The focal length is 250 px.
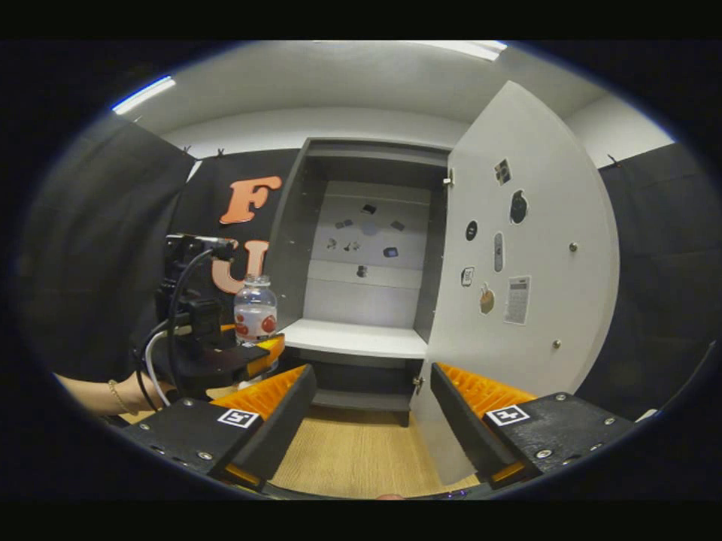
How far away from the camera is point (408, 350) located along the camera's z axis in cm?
21.6

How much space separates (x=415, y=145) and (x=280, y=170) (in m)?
0.317

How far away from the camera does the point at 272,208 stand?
0.428 meters

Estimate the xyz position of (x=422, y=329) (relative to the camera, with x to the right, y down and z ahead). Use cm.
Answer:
(7.1, 7.5, 27.0)

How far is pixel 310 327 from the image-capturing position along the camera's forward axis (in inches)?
10.76

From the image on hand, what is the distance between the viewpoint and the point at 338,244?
31.8cm

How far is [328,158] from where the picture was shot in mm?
227

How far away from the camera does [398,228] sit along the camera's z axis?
314 millimetres

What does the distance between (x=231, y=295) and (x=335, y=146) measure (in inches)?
13.98

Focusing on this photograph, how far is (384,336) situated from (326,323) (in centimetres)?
8.2

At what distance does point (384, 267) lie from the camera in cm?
31.3

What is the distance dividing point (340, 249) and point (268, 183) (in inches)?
9.76

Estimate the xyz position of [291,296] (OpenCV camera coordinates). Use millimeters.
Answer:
(-78, 32, 269)

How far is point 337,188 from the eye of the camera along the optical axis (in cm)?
31.7

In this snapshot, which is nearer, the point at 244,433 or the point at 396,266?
the point at 244,433
